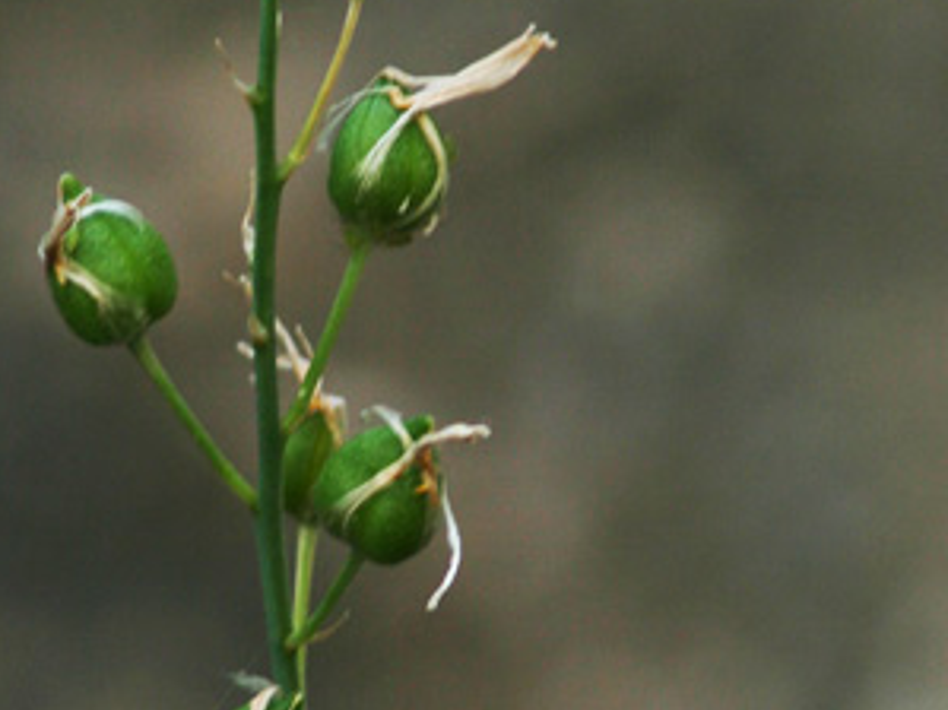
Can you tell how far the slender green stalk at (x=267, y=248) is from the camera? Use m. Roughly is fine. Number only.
0.17

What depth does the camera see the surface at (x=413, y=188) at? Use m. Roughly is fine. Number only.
0.17

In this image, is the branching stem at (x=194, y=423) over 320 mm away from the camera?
Nope.

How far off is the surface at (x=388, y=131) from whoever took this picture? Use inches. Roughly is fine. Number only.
7

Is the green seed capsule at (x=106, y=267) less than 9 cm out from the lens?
Nope.

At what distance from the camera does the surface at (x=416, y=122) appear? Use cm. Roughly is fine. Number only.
17

